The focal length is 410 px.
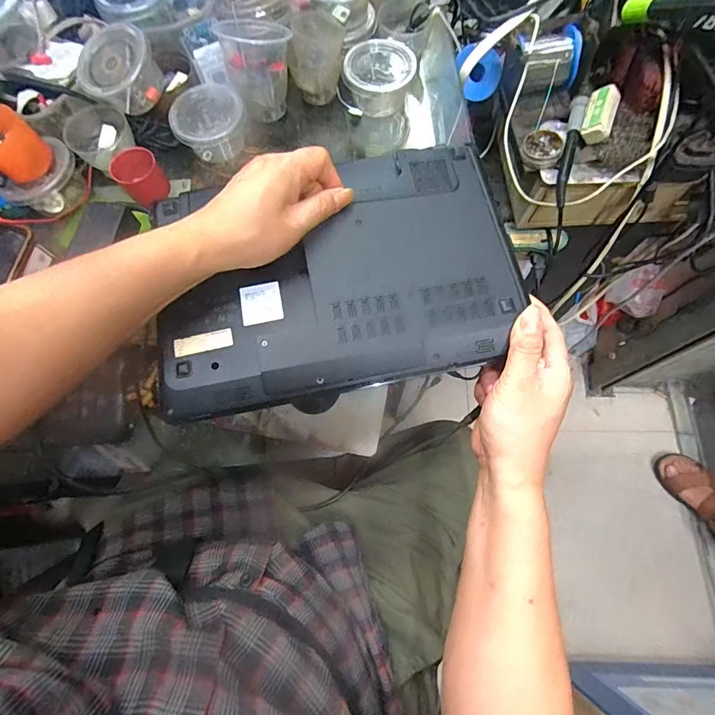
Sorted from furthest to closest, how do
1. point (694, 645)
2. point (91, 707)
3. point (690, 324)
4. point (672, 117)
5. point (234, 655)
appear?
point (694, 645), point (690, 324), point (672, 117), point (234, 655), point (91, 707)

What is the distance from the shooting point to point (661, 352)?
0.913 meters

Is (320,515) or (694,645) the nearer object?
(320,515)

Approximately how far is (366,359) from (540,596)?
230 mm

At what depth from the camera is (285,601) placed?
0.383 m

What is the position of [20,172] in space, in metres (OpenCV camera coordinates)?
(-0.337, -0.185, 0.408)

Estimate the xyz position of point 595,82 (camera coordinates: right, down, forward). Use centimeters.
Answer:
(29.1, -33.7, 50.1)

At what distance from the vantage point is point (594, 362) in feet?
3.961

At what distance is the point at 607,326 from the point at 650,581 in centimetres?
68.1

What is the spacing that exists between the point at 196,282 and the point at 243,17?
12.39 inches

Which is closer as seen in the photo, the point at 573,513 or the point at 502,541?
the point at 502,541

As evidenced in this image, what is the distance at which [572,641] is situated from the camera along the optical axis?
1029mm

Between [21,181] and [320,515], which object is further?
[320,515]

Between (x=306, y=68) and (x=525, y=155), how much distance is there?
27.5 centimetres

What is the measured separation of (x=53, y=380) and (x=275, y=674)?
268 millimetres

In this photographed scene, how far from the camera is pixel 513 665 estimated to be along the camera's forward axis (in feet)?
1.005

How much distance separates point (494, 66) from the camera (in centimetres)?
53.5

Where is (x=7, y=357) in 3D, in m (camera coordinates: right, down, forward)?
(-0.226, 0.000, 0.264)

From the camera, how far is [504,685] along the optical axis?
305mm

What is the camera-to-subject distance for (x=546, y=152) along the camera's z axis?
0.491m

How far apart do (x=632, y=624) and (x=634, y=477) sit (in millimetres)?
366

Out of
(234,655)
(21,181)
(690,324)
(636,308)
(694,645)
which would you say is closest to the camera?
(234,655)

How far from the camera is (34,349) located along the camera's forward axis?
273mm
